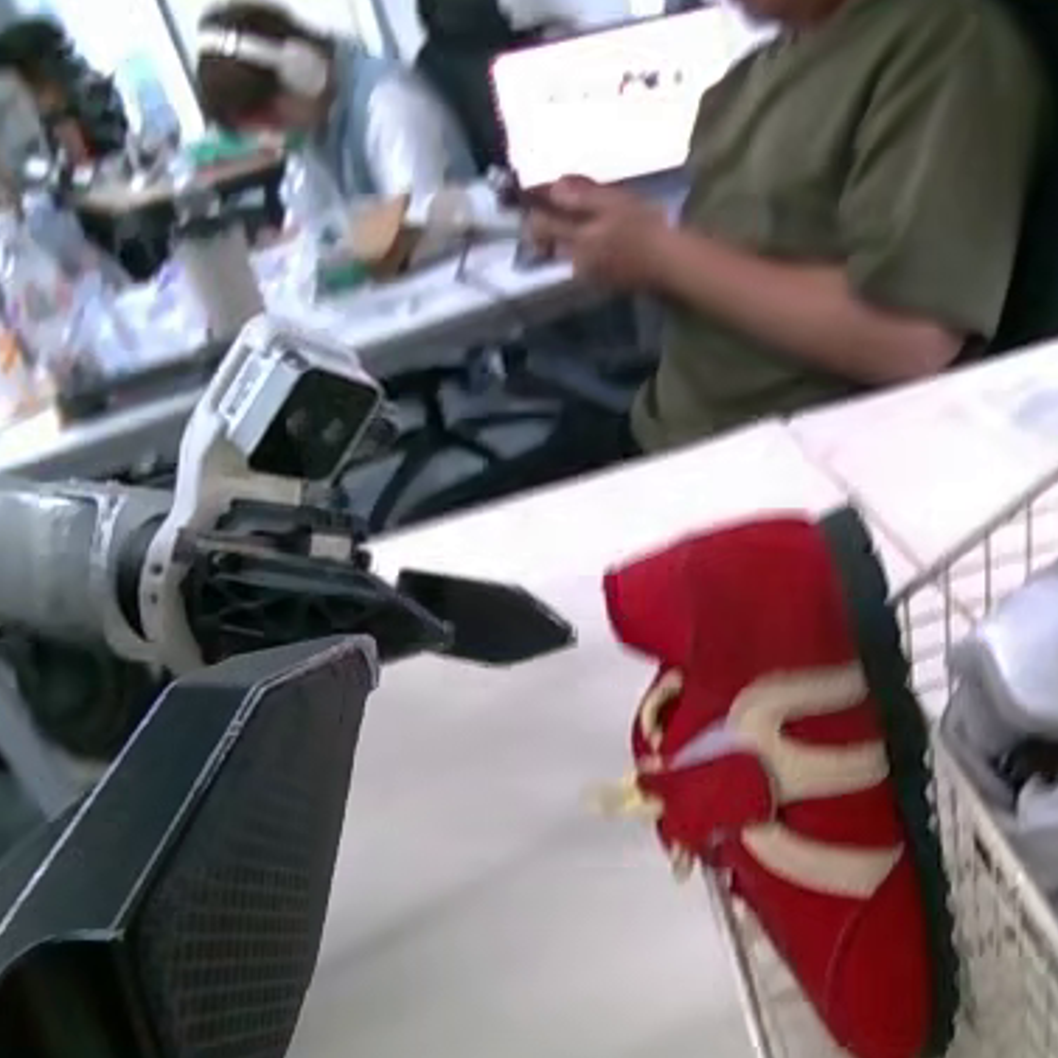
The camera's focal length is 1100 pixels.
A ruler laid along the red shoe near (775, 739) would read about 5 inches.
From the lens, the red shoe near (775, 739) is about 10 inches away.
